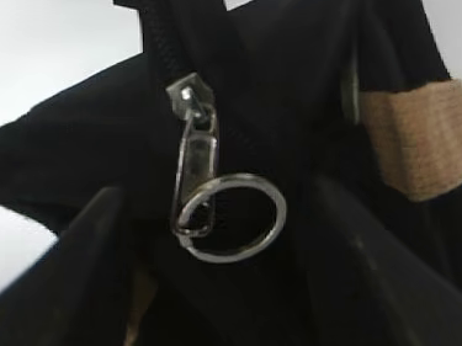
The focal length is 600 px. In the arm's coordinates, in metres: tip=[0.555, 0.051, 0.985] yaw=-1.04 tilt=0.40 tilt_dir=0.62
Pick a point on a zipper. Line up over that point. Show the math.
Zipper: at (202, 175)
Spot straight below the gripper: (225, 212)
Error right in the picture: about -0.005 m
Error up in the picture: about 0.010 m
Picture right, in the arm's axes = (cos(yaw), sin(yaw)) = (cos(-1.04), sin(-1.04)) = (0.506, -0.862)
Picture up, in the arm's axes = (-sin(yaw), cos(yaw)) = (0.862, 0.506)
Move = error right * picture right + error up * picture up = -0.005 * (0.506, -0.862) + 0.010 * (0.862, 0.506) = (0.006, 0.009) m
Goal = tip + move = (0.555, 0.051) + (0.006, 0.009) = (0.561, 0.060) m
Distance to move = sqrt(0.006^2 + 0.009^2) = 0.011 m
Lined up before moving (within 0.02 m)? 0.011 < 0.02, so yes
